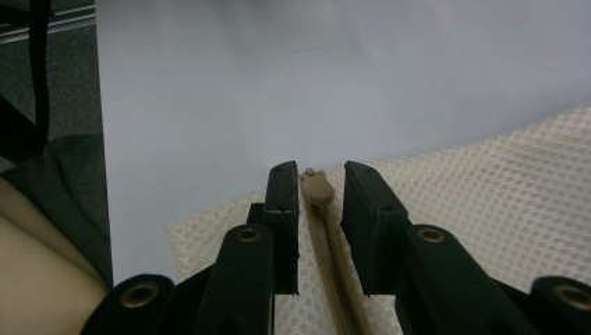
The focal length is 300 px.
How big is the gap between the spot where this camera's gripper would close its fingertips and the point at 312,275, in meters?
0.032

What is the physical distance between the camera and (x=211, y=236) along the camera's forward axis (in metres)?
0.116

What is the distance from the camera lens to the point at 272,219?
7.2 centimetres

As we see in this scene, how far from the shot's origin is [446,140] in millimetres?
149

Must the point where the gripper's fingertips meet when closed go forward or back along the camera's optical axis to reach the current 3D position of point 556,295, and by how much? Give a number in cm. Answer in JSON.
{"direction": "back", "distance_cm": 5.8}

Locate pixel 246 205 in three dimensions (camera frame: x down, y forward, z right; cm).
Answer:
(1.6, 12.3, -2.0)

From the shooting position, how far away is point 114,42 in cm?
17.2

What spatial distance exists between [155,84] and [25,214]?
0.135 m

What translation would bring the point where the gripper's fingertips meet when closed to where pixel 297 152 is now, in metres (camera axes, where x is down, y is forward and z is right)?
(-0.013, 0.035, -0.008)

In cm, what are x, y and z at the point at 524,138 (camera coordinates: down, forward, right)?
(-1.2, 13.1, 10.1)

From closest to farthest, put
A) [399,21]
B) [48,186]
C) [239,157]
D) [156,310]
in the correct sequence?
[156,310]
[239,157]
[399,21]
[48,186]

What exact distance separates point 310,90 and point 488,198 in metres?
0.099

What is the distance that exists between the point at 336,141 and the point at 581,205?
0.104 metres

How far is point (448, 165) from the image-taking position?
0.142 metres

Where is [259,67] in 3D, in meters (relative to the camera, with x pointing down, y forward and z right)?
(-0.054, 0.165, -0.019)

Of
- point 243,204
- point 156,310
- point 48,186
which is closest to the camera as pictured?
point 156,310

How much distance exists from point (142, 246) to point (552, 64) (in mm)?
229

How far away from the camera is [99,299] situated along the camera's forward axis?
0.194 meters

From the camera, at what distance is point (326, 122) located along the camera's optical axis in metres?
0.153

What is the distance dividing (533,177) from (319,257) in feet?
0.339

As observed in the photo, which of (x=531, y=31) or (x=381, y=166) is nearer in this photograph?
(x=381, y=166)

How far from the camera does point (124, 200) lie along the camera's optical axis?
14.3 centimetres

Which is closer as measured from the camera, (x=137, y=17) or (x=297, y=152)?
(x=297, y=152)

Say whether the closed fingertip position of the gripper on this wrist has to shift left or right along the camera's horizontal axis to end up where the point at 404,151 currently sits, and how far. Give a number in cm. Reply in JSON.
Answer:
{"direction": "right", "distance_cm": 4.5}

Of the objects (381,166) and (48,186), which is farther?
(48,186)

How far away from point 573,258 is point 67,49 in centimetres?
117.9

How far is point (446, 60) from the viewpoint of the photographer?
0.165 m
